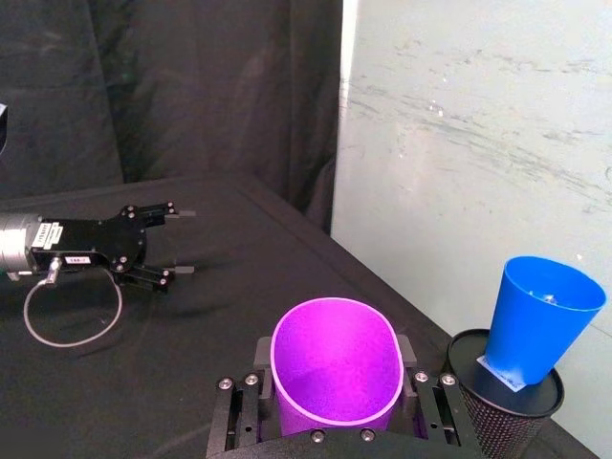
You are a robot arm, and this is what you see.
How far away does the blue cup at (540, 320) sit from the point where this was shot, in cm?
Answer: The blue cup at (540, 320) sits about 24.7 cm away.
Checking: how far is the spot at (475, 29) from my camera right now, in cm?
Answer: The camera is 62.7 cm from the spot at (475, 29).
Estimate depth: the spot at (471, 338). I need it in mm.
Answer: About 321 mm from the camera.
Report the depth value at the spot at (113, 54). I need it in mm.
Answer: Somewhere near 681 mm.
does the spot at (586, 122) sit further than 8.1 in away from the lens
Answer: yep
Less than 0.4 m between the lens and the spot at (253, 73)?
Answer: nope
